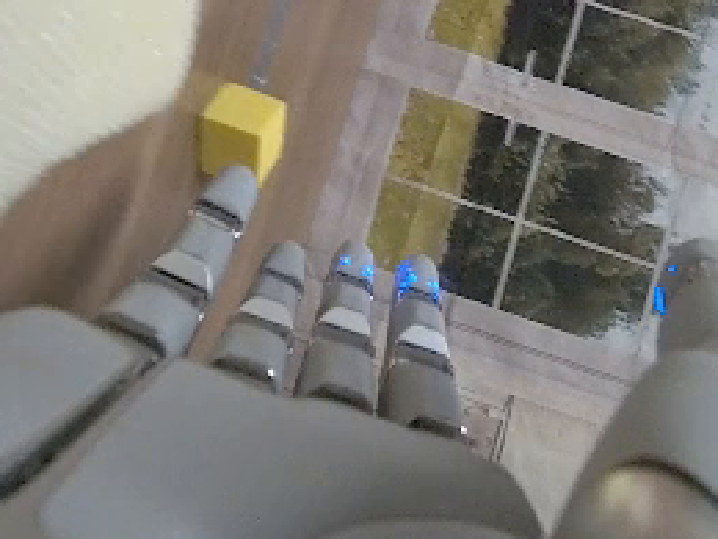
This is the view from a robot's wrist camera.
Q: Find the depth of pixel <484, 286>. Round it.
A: around 54 cm
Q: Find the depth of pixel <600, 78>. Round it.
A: around 54 cm
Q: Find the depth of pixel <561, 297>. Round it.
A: around 54 cm
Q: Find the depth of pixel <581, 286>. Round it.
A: around 54 cm
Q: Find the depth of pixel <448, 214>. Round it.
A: around 55 cm
